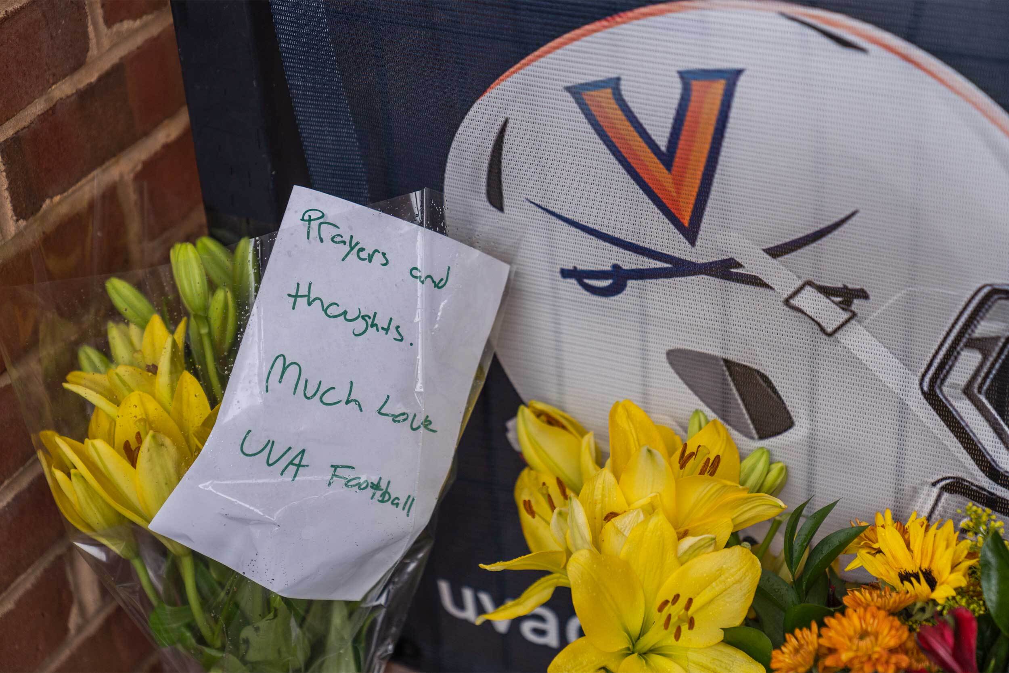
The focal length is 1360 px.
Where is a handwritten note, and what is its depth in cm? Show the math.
Position in the image: (338, 403)
Opposite edges: (265, 584), (411, 224)
Apparent size = √((411 − 265)² + (584 − 224)²) = 388 px
Actual size ≈ 22.5 cm
Depth = focal length × actual size ÷ apparent size = 1360 × 22.5 ÷ 388 = 78.9 cm
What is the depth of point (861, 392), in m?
0.815
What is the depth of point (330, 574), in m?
0.806
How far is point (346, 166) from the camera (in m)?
0.865
